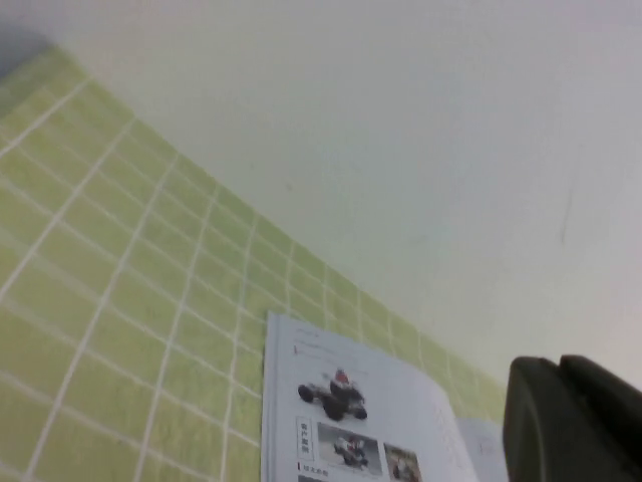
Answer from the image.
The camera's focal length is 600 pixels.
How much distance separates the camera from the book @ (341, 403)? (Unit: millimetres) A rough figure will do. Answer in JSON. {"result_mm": 479}
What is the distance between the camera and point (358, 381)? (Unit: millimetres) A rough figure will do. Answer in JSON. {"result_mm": 525}
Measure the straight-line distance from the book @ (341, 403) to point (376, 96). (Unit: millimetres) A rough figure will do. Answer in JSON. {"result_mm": 275}
